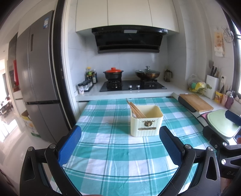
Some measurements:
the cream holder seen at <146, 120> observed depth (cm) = 41.9
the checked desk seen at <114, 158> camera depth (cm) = 35.6
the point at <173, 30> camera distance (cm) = 76.8
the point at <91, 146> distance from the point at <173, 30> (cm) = 140.3
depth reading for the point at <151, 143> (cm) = 42.1
